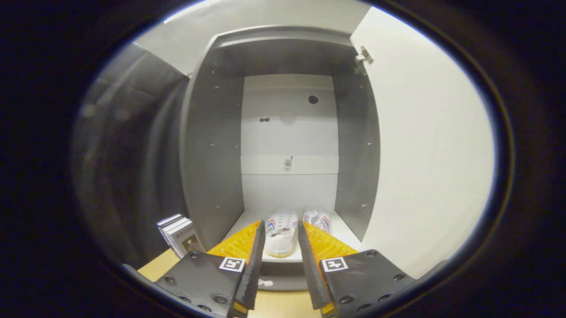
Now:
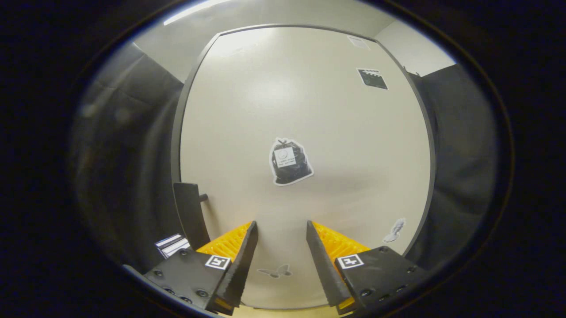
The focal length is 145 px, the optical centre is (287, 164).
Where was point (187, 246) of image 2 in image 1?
[188, 223]
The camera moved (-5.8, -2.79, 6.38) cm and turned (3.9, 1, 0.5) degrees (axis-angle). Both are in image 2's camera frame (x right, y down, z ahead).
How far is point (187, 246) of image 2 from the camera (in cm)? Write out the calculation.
In image 1: (188, 223)
Lens distortion: too large to triangulate
Estimated depth ~ 34.3 cm
